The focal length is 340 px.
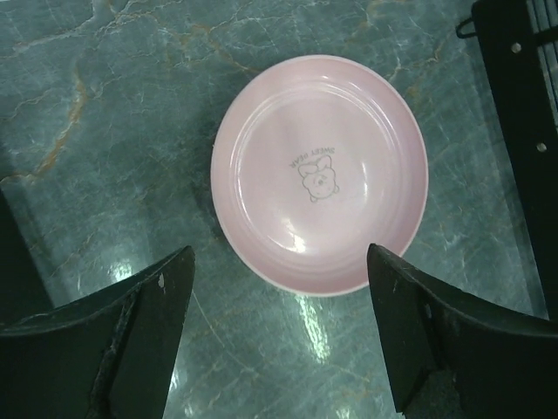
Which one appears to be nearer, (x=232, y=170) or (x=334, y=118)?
(x=232, y=170)

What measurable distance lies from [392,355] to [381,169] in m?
0.235

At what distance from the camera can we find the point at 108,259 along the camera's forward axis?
25.8 cm

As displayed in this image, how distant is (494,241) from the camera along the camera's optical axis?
38.8 cm

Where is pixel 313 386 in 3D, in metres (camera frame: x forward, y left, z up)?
(0.321, -0.028, -0.166)

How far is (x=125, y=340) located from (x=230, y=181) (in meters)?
0.195

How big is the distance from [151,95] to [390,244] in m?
0.241

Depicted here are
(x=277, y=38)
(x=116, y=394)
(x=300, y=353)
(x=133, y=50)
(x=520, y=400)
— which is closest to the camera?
(x=520, y=400)

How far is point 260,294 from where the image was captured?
299 mm

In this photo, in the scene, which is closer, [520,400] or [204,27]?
[520,400]

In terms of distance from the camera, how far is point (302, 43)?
0.984 feet

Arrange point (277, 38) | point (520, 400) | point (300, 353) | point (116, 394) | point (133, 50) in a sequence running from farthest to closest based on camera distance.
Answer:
1. point (300, 353)
2. point (277, 38)
3. point (133, 50)
4. point (116, 394)
5. point (520, 400)

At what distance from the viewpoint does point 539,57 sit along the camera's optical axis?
0.296 metres

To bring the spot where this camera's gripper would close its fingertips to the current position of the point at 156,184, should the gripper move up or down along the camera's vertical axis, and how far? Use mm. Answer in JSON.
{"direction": "up", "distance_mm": 39}

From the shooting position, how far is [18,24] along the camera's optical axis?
232 mm

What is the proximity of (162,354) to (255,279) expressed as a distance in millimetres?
188

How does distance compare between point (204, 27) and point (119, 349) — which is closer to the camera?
point (119, 349)

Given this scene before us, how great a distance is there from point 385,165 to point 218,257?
0.177 meters

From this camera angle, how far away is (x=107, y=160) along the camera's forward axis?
0.254 metres

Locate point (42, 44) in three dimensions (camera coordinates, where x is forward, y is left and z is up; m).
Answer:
(0.237, 0.169, 0.116)

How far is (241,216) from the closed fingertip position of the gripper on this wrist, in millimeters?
136

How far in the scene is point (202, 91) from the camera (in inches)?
10.80

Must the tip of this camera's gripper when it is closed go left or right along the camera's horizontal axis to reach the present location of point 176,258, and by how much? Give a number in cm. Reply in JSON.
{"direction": "left", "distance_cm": 3.8}

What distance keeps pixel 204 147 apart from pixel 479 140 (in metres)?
0.296

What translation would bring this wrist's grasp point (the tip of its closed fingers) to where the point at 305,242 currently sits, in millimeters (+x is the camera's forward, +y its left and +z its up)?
(155, -21, -10)

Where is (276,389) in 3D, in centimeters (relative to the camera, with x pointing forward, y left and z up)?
(30.9, 0.7, -16.3)

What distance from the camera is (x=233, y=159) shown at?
10.73 inches
